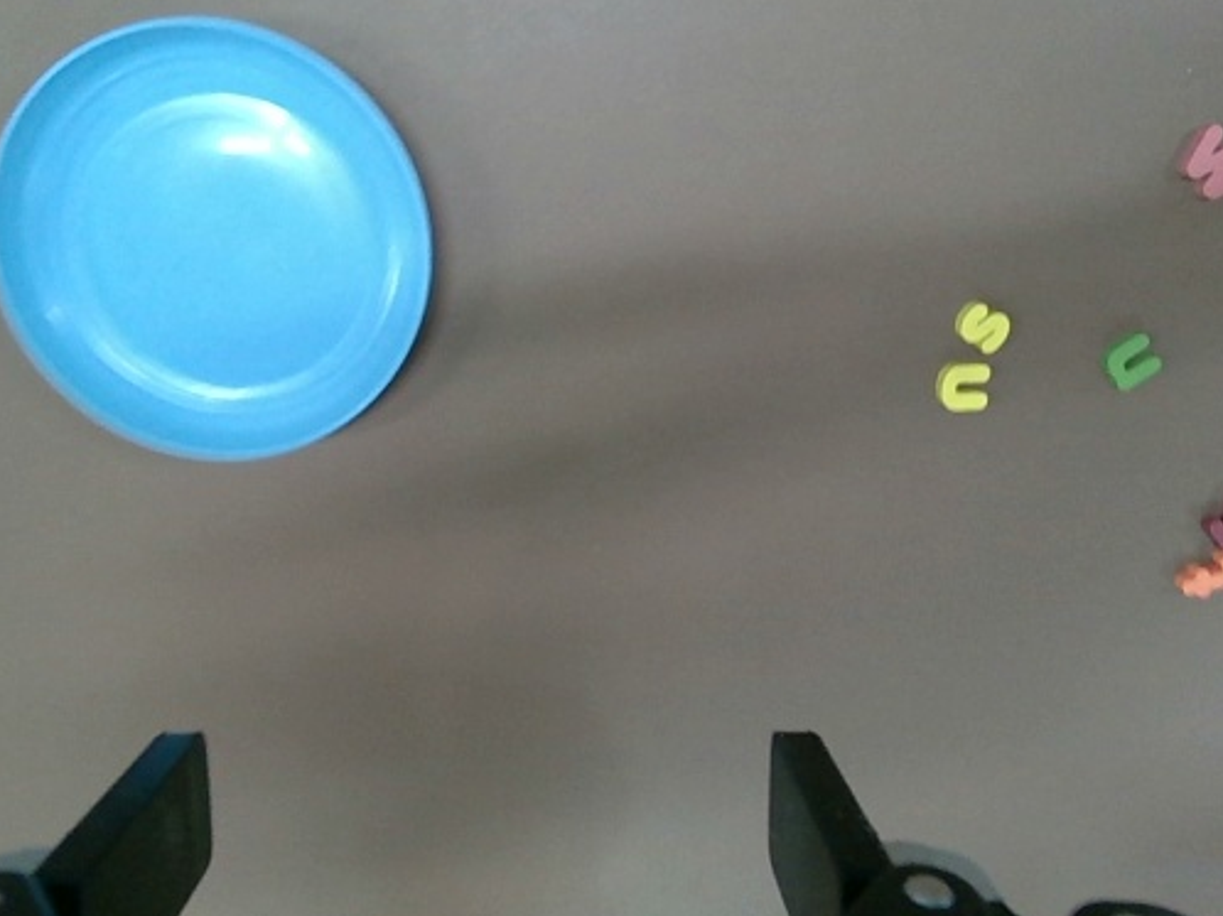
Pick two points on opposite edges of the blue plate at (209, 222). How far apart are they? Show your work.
Physical span ≈ 19.7 cm
Edges: (207, 18), (207, 458)
Span in pixels = 458 - 18 = 440 px
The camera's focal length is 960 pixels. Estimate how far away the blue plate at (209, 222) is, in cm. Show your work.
Distance = focal length · physical span / span in pixels = 960 · 19.7 / 440 = 43.0 cm
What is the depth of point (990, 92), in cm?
44.0
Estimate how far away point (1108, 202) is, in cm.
45.7
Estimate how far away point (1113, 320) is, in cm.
47.4
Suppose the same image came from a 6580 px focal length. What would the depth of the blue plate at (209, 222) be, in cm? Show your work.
Distance = focal length · physical span / span in pixels = 6580 · 19.7 / 440 = 294.6 cm
